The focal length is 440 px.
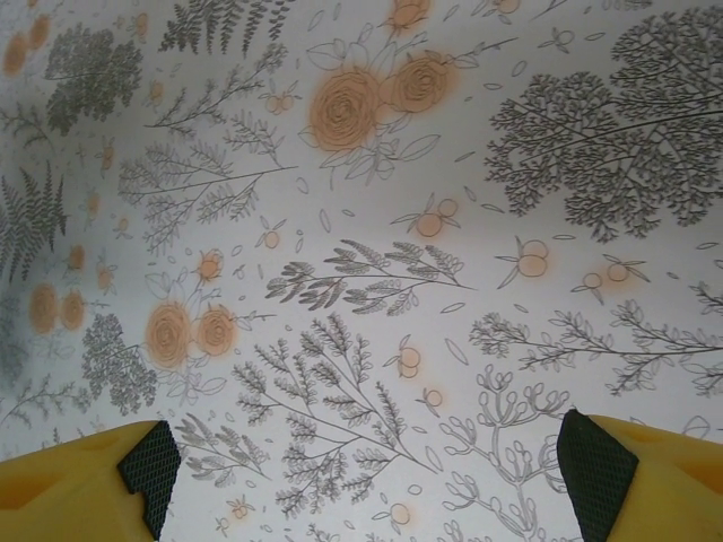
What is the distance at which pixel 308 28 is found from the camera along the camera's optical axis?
0.239m

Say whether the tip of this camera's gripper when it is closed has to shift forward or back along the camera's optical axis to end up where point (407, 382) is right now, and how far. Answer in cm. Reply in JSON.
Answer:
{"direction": "forward", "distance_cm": 10.5}

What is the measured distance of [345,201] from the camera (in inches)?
8.68

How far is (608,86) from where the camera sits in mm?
169

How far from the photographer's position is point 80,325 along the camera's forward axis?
317 mm

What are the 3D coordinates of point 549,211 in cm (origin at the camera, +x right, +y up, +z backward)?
(7.4, 2.4, -17.6)

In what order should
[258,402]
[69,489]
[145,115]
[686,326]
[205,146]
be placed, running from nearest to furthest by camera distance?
[69,489] < [686,326] < [258,402] < [205,146] < [145,115]

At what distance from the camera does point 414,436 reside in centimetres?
19.5

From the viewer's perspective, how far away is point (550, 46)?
0.180m

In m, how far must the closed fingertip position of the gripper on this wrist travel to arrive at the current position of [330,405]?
0.128

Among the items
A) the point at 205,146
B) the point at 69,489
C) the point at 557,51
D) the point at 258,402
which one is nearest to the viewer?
the point at 69,489

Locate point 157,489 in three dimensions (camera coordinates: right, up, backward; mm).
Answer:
(-41, -43, -86)

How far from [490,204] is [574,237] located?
1.41 inches

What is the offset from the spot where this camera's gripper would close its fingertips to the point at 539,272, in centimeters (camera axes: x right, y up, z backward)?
(6.9, 3.5, -8.3)

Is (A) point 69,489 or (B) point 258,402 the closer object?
(A) point 69,489

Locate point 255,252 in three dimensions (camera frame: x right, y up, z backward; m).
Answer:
(-0.060, 0.010, -0.245)

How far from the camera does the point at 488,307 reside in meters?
0.184

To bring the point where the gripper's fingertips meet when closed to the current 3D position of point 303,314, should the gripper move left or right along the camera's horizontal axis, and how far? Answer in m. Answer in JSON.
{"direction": "left", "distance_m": 0.033}

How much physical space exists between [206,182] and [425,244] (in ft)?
0.484

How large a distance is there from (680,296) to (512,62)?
4.49 inches

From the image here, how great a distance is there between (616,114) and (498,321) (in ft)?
0.301

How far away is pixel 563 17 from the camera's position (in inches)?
7.03

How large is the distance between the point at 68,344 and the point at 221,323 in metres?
0.156

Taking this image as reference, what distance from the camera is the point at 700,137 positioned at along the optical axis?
0.505ft

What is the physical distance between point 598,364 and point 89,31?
415 millimetres

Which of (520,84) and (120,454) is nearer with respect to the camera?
(120,454)

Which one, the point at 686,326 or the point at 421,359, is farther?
the point at 421,359
